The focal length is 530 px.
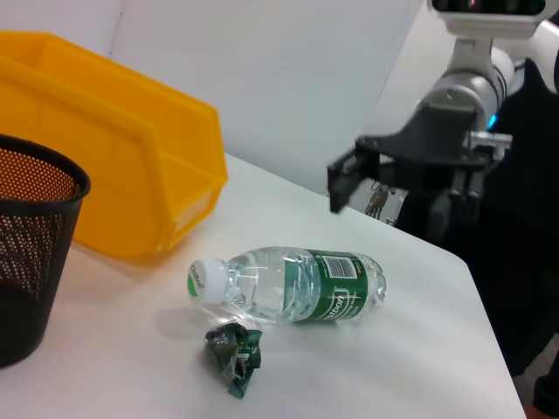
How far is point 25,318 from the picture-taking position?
0.283m

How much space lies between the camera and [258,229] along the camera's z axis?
1.940 feet

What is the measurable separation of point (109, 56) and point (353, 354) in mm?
599

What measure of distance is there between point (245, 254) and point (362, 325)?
5.59 inches

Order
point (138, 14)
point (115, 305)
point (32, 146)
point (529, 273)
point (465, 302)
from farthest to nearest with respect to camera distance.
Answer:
1. point (529, 273)
2. point (138, 14)
3. point (465, 302)
4. point (115, 305)
5. point (32, 146)

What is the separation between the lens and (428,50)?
2481mm

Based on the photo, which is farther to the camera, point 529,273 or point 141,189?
point 529,273

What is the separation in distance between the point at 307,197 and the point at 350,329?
1.054ft

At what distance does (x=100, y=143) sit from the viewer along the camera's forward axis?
0.385 metres

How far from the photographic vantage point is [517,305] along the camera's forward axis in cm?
111.7

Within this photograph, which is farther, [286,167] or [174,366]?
[286,167]

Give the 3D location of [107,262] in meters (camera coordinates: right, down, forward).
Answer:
(-0.130, 0.040, 0.418)

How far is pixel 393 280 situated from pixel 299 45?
1.220 feet

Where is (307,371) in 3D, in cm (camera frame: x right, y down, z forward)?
(2.5, 11.6, 38.9)

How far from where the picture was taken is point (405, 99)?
2.572 meters

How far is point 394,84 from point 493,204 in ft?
5.526

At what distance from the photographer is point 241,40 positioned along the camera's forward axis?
2.551ft

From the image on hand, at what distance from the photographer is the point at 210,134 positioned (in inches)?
19.60

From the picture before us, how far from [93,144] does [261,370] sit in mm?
201

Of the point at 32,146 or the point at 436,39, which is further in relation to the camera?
the point at 436,39

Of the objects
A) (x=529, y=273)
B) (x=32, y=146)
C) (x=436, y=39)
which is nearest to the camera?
(x=32, y=146)

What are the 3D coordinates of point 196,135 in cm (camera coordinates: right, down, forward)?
(-7.2, -7.2, 50.0)

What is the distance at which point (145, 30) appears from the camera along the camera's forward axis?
0.789 metres
